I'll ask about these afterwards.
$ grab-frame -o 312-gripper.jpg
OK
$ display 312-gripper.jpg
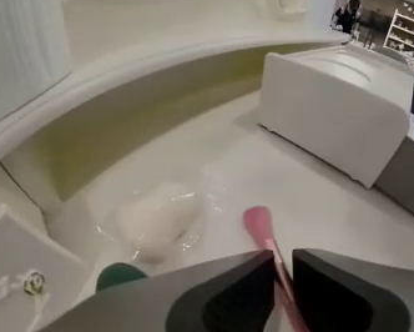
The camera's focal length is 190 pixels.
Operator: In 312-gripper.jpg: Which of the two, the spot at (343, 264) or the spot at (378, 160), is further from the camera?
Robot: Probably the spot at (378, 160).
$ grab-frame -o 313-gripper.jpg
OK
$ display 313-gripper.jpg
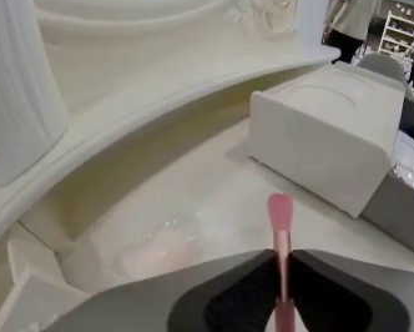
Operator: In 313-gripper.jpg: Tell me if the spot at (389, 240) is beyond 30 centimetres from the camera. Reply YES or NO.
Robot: NO
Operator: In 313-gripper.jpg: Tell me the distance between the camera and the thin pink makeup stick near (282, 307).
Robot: Somewhere near 9.2 centimetres.
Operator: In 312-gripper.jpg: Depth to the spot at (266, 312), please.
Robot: 9.0 centimetres, roughly.
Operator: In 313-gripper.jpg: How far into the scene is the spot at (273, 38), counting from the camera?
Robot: It's 34.8 centimetres away.
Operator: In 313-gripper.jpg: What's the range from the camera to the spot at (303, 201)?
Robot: The depth is 20.0 centimetres.
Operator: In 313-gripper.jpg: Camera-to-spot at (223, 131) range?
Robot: Approximately 31.1 centimetres.
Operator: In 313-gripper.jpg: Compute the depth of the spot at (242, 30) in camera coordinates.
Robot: Roughly 30.1 centimetres.
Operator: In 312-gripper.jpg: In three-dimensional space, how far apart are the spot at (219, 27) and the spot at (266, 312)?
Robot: About 35.6 centimetres.
